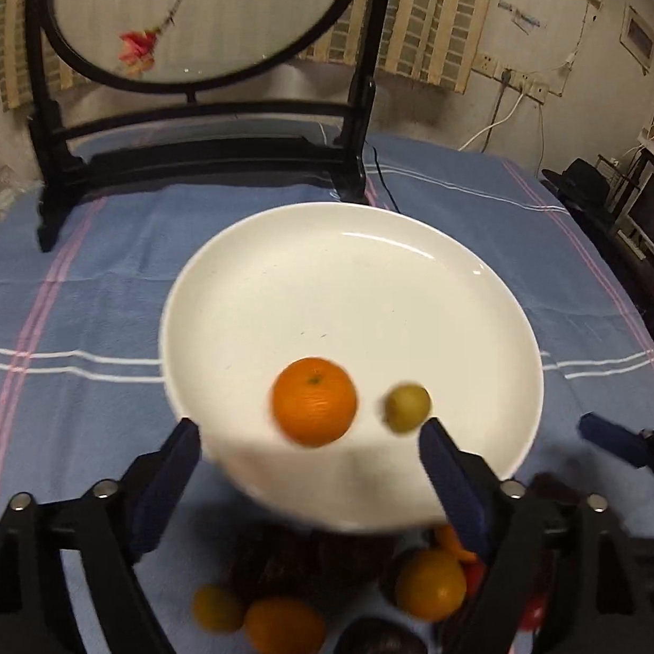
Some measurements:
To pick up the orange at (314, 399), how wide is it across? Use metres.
0.042 m.
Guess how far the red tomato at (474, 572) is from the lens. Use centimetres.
12.1 cm.
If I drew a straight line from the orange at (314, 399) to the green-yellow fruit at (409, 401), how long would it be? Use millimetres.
55 mm.
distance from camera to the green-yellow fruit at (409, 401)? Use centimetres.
16.9 cm.
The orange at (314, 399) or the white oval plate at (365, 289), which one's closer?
The orange.
